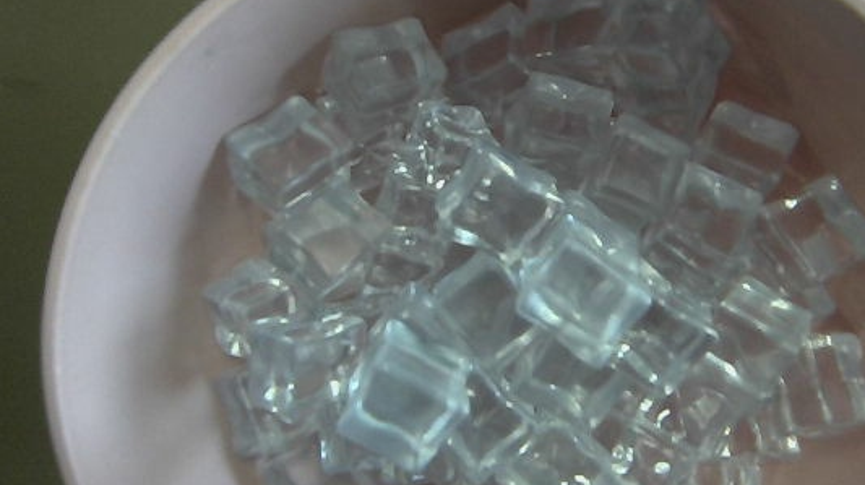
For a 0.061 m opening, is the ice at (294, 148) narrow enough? Yes
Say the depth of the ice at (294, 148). Around 19.3 cm
